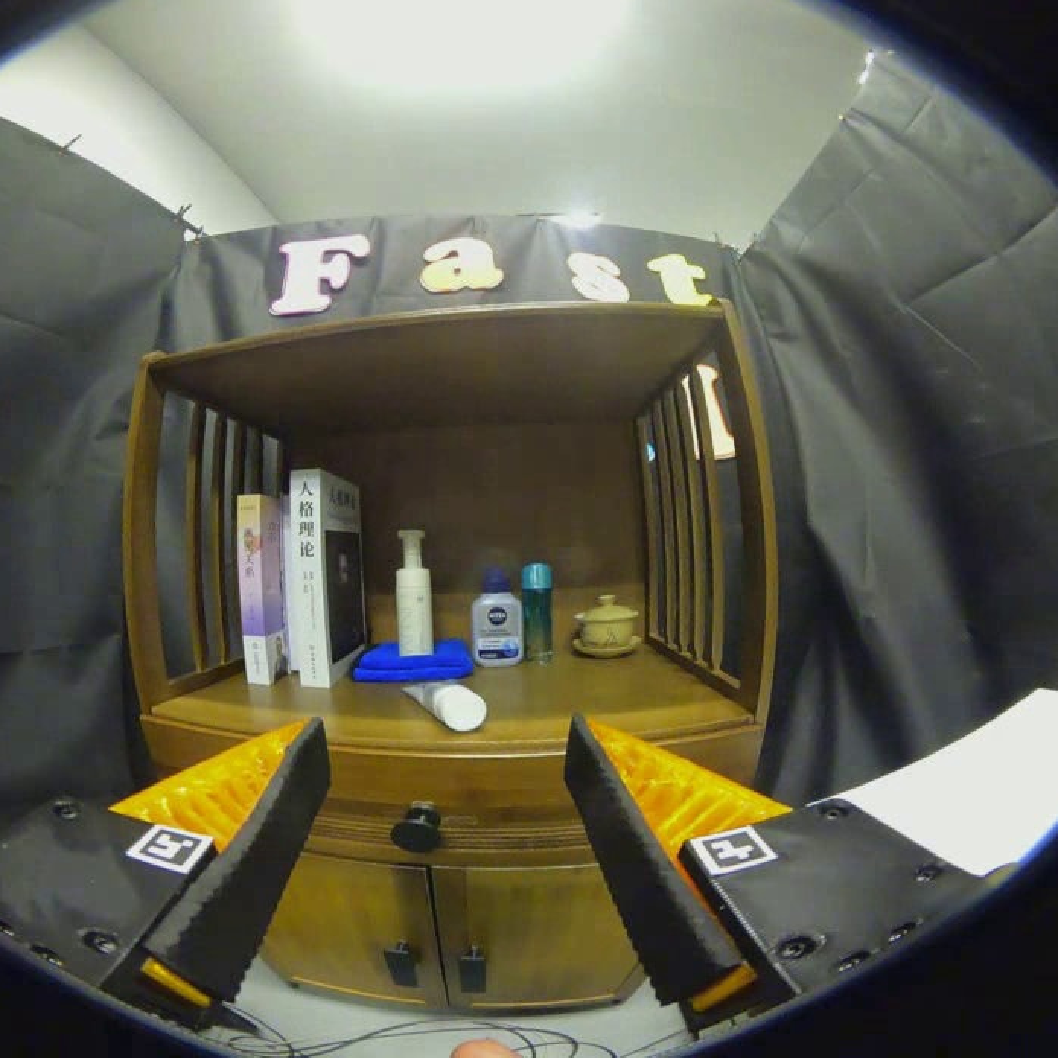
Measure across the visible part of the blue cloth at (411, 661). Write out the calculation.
True size ≈ 12.8 cm
Edges: (357, 665), (471, 657)
Apparent size = √((471 - 357)² + (665 - 657)²) = 114 px
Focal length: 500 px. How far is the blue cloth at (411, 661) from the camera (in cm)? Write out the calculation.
Depth = focal length × true size / apparent size = 500 × 12.8 / 114 = 56.1 cm
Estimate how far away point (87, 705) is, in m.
0.695
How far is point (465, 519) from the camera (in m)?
0.698
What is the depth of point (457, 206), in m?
2.478
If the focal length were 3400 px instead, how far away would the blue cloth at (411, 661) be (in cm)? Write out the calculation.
Depth = focal length × true size / apparent size = 3400 × 12.8 / 114 = 381.8 cm
